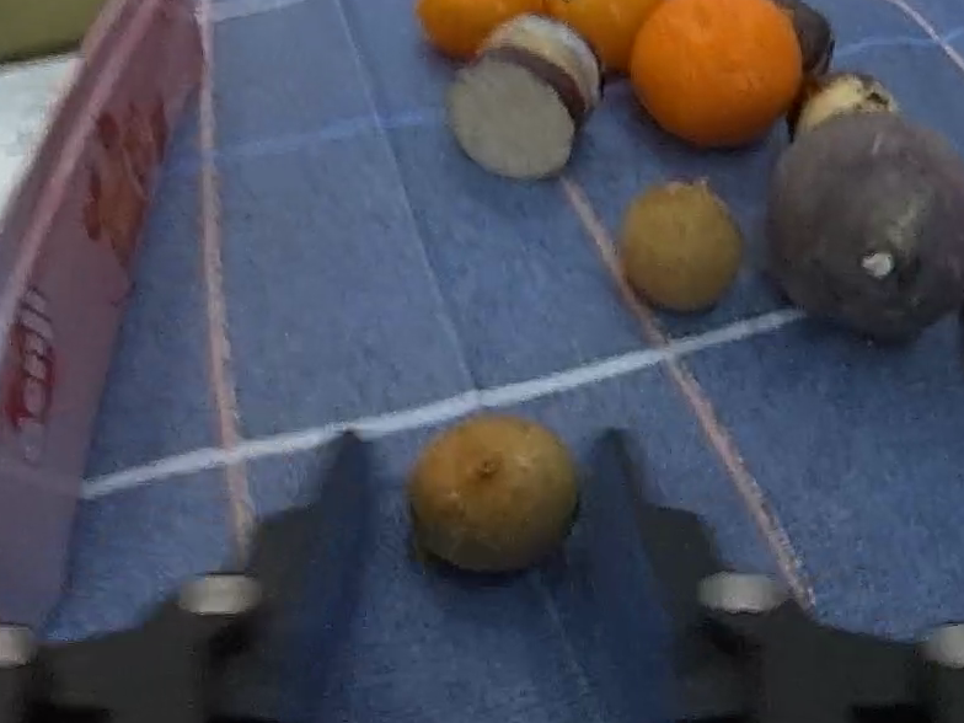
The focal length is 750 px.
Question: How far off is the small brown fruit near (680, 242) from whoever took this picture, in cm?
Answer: 14.8 cm.

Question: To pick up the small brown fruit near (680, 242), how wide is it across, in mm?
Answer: 27 mm.

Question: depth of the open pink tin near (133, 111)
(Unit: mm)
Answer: 169 mm.

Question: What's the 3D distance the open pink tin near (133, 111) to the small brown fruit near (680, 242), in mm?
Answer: 131 mm.

